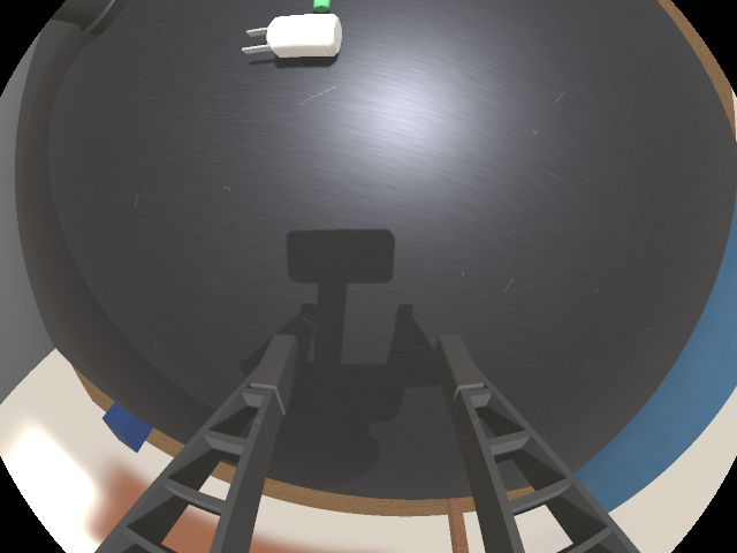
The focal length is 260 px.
Say how the jaws should travel, in their own frame, to arrive at pixel (286, 37). Measure in inches. No need to be exact.
2 inches to the left / 5 inches up / 2 inches forward
In the eye-in-hand camera, how far vertically is the plug at (301, 36) from the gripper's approach line in inches? No need to be exact.
5 inches up
How far to the left or right of where the gripper is pointing is pixel (317, 33) in inches? No need to be exact.
1 inch to the left
What is the full left/right, up/down, forward/back move of the jaws toward pixel (339, 380) in inches? No need to be exact.
1 inch to the left / 4 inches down / 3 inches forward
Find how much pixel (317, 33) is above or below the end effector axis, per the wrist camera. Measure in inches. No need to be exact.
5 inches up
Say whether the plug at (301, 36) is left of the gripper. (yes/no)
yes
